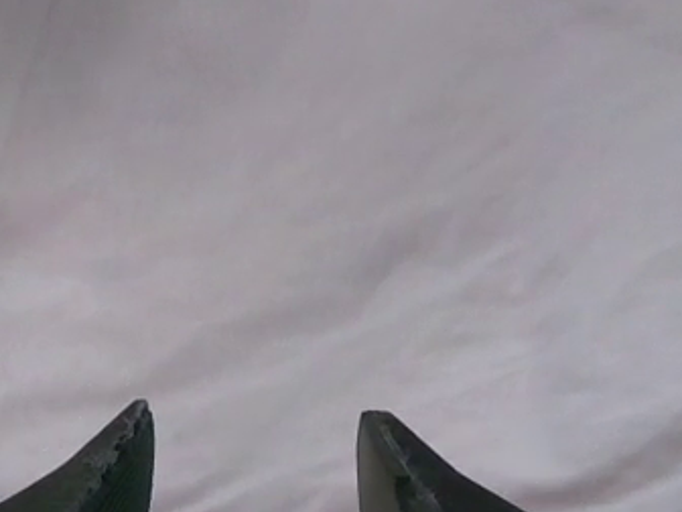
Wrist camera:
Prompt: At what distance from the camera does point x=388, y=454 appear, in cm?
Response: 11.9cm

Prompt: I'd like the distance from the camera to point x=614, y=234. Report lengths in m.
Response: 0.299m

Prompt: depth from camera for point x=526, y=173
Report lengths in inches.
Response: 10.4in

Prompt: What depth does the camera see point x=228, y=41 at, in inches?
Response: 7.9in

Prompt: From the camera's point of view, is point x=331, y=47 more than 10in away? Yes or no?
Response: No

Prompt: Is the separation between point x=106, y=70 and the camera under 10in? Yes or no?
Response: Yes

